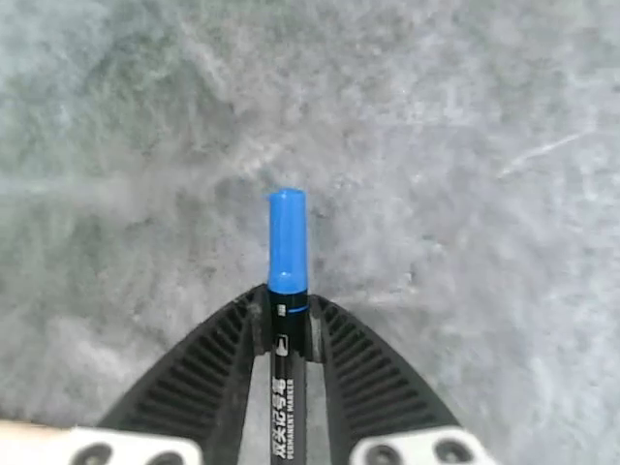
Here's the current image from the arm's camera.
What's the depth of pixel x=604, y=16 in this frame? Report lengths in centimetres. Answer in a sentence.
Looking through the camera, pixel x=604, y=16 is about 14.9 centimetres away.
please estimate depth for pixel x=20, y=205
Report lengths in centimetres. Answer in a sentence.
From where the picture was taken, pixel x=20, y=205 is about 12.5 centimetres away.
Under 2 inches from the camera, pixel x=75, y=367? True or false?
false
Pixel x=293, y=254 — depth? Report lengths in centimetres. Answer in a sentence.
Pixel x=293, y=254 sits 12.0 centimetres from the camera.
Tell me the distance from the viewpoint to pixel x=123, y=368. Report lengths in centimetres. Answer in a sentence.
The z-distance from the camera to pixel x=123, y=368 is 13.6 centimetres.
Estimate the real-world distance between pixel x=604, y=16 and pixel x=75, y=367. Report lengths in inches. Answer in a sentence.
The segment joining pixel x=604, y=16 and pixel x=75, y=367 has a length of 8.2 inches.
